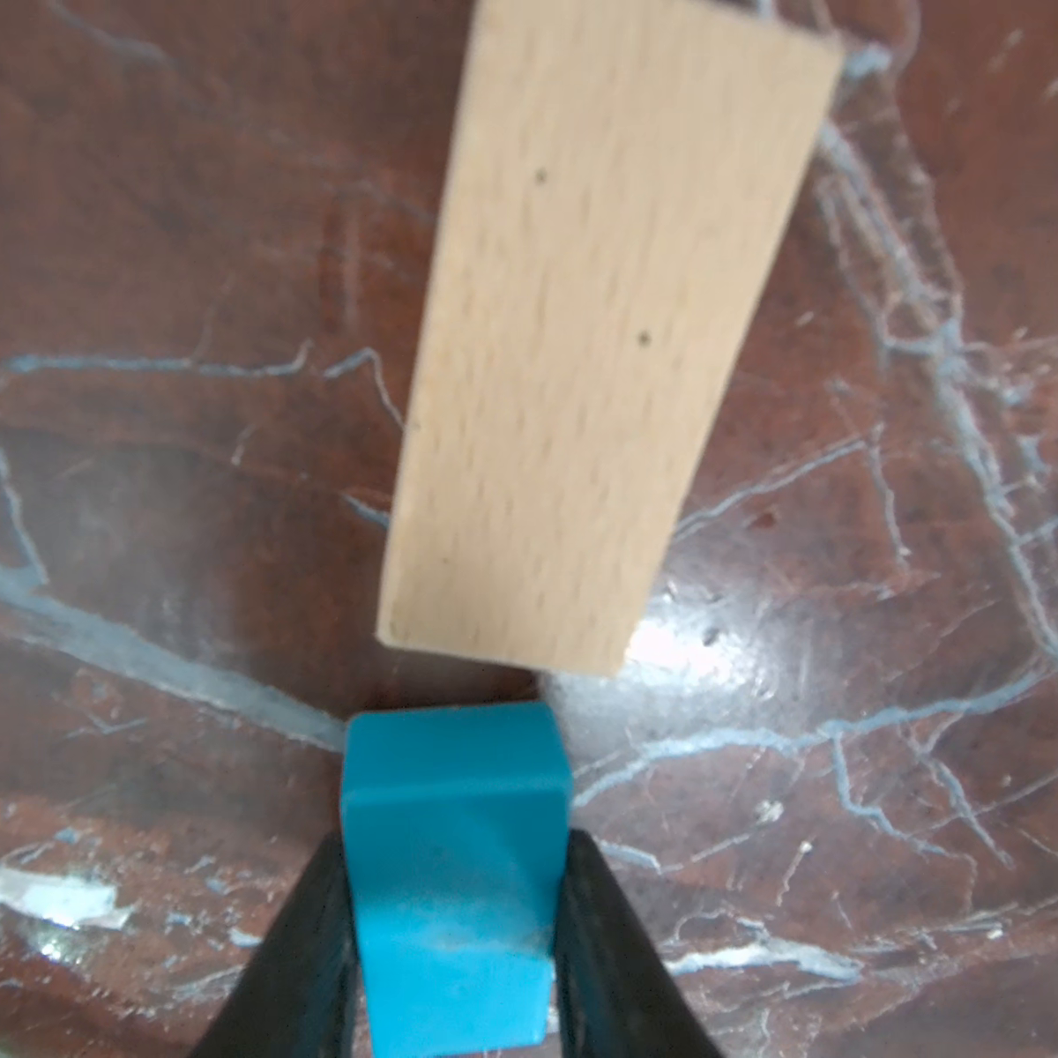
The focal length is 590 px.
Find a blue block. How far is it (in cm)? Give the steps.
Location: (458, 780)
Endpoints: (350, 888), (562, 874)
Span in the image = sqrt((562 - 350)**2 + (888 - 874)**2) = 212 px
True span ~ 2.9 cm
Depth = focal length * true span / span in the image = 590 * 2.9 / 212 = 8.1 cm
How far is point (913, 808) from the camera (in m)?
0.105
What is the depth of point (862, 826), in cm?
10.6
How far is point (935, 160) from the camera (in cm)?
6.3
